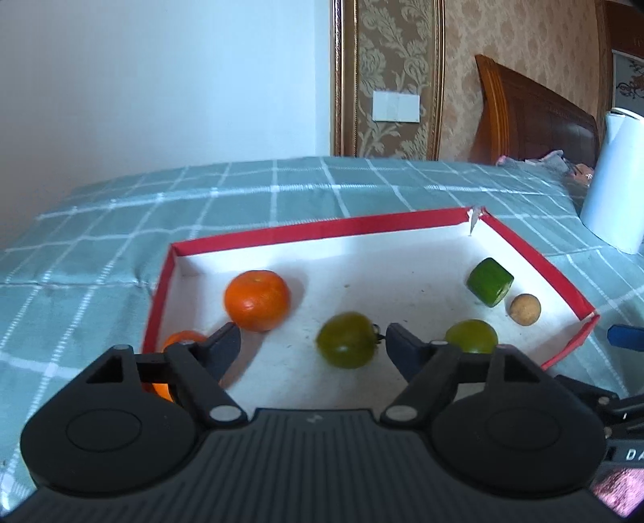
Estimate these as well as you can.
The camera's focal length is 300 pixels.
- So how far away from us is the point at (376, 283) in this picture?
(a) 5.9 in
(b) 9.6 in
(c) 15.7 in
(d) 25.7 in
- b
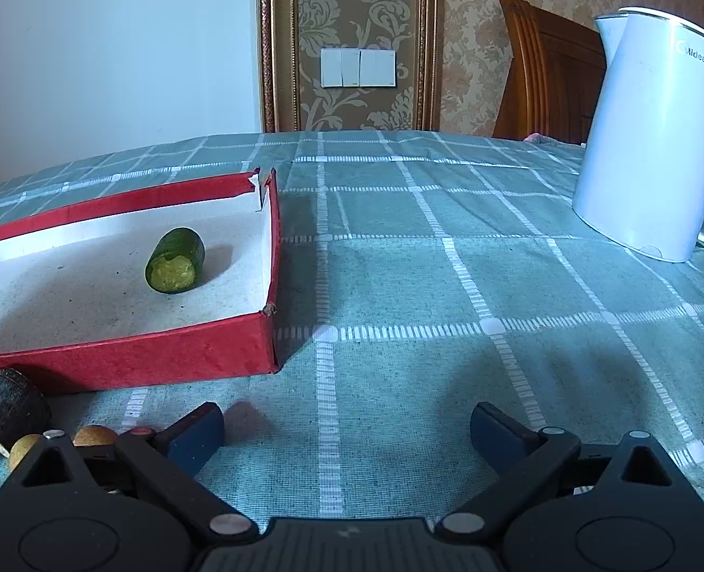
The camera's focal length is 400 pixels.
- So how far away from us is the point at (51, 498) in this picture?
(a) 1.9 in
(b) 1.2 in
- a
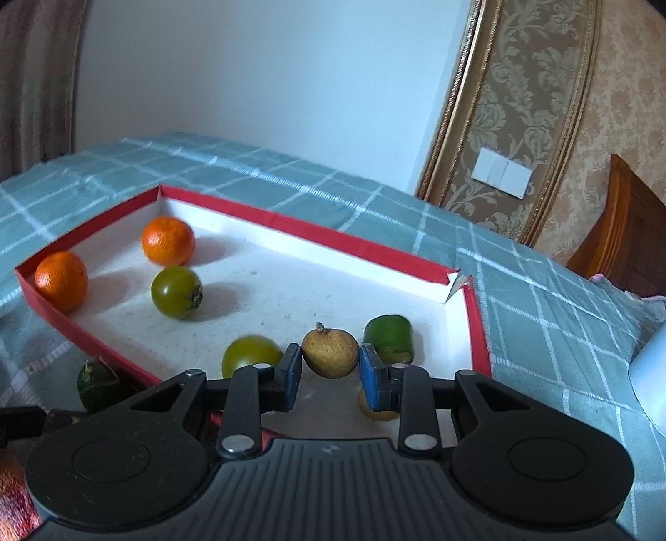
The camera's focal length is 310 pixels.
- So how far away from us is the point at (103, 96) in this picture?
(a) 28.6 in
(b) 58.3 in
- a
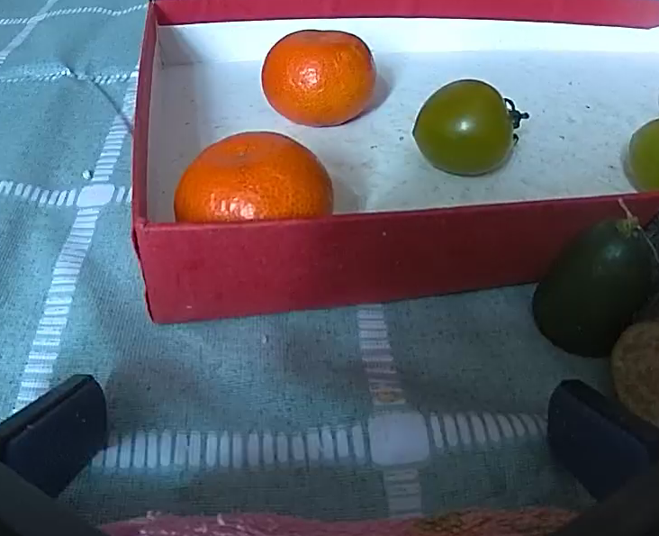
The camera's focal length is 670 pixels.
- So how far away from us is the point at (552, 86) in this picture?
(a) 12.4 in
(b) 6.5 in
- a
